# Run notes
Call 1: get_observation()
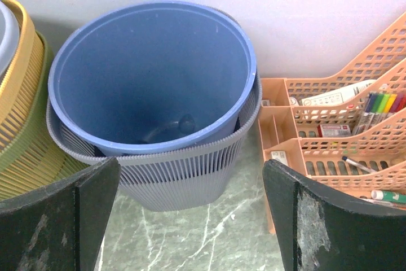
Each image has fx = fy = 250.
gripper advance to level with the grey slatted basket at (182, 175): 7.4 cm
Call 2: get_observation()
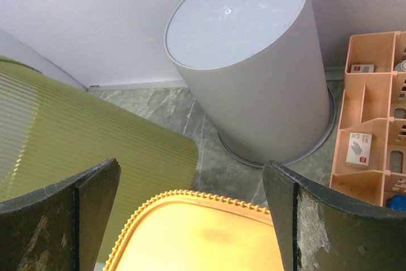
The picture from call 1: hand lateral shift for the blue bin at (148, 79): Left 9.0 cm
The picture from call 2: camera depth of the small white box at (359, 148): 38.4 cm
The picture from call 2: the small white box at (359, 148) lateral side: Right
